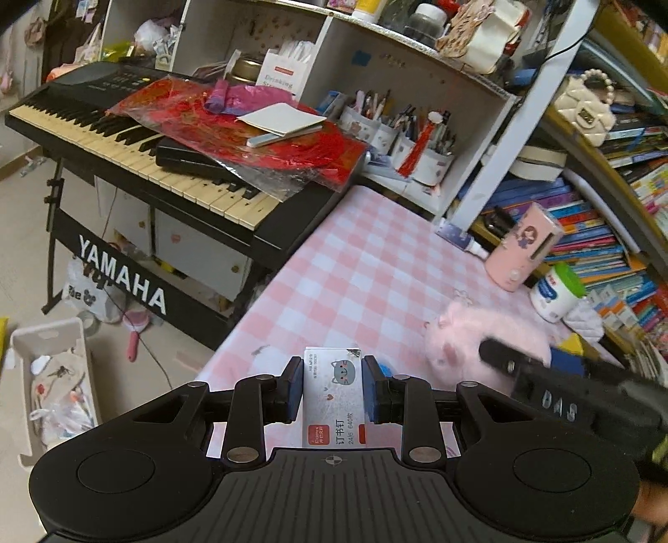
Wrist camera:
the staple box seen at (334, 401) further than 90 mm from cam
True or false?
true
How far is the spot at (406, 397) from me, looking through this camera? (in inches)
Approximately 3.4 in.
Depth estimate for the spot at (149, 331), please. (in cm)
It's 98.4 cm away.
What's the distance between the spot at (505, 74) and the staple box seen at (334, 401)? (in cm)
Roughly 65.8 cm in a straight line.
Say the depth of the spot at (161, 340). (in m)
About 0.985 m.
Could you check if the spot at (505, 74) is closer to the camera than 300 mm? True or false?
false
